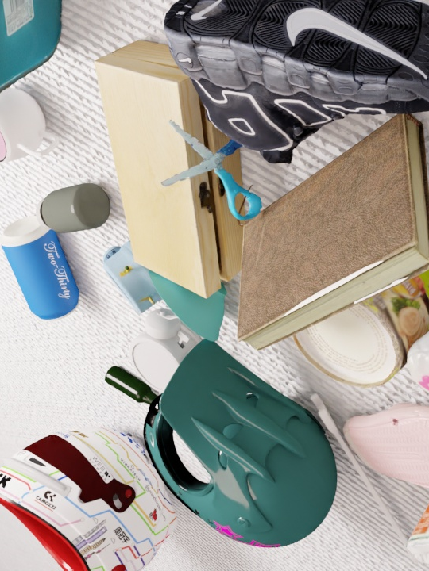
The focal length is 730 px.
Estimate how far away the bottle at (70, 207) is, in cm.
95.7
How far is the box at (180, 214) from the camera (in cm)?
77.4
